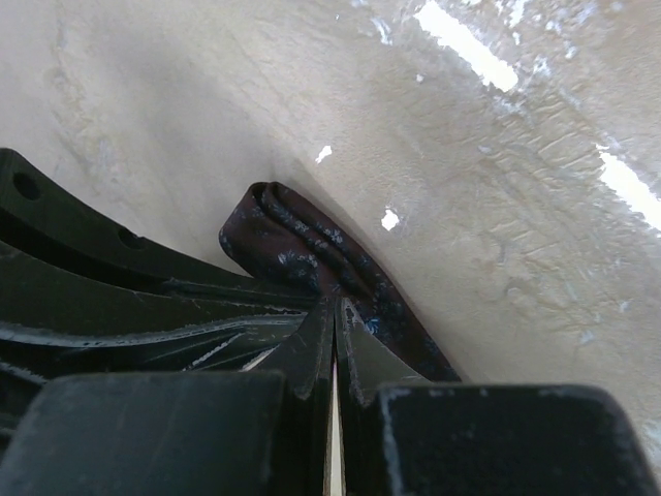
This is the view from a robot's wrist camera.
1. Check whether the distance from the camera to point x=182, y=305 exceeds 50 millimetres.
Yep
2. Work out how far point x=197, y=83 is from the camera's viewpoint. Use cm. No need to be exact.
Approx. 20 centimetres
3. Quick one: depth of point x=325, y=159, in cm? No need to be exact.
Approx. 17 centimetres
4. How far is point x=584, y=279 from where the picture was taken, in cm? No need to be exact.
Approx. 14 centimetres
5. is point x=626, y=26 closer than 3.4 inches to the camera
Nope
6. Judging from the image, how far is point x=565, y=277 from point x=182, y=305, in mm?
Approx. 131 millimetres
